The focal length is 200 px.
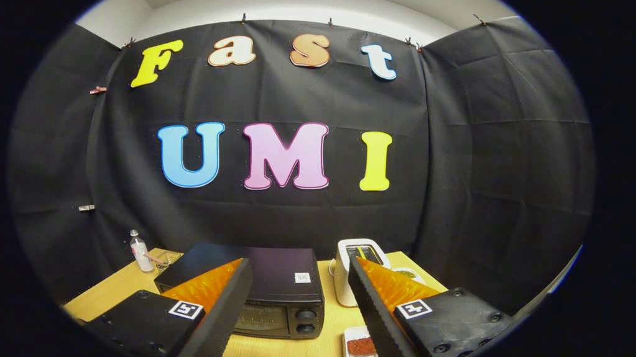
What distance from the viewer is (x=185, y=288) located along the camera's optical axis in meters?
0.082

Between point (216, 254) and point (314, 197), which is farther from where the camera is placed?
point (314, 197)

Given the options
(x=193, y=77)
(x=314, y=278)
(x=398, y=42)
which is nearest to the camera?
(x=314, y=278)

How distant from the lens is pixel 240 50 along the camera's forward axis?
73.7 cm

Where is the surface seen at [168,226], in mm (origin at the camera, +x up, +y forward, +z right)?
(-255, 709, -667)

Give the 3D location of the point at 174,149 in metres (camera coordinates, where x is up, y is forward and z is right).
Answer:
(0.146, 0.710, -0.614)

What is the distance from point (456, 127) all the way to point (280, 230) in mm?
1075

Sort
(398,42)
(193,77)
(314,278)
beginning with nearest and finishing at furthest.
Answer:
(314,278) < (193,77) < (398,42)

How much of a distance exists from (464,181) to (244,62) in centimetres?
125.5

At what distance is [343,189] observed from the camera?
0.903 metres

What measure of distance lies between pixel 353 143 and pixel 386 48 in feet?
2.538

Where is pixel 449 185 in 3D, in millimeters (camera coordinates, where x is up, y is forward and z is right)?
(-42, 922, 701)

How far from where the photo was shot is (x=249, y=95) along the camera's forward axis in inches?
30.60

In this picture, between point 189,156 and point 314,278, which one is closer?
point 314,278

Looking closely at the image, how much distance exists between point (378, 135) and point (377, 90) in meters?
0.280

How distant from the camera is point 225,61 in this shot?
0.727 meters

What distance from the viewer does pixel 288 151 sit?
0.839 meters

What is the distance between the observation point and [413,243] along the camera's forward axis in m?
1.033

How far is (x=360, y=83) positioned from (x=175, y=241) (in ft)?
4.114

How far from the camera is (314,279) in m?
0.348

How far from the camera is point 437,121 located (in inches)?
38.46

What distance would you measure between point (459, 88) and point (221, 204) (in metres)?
1.399
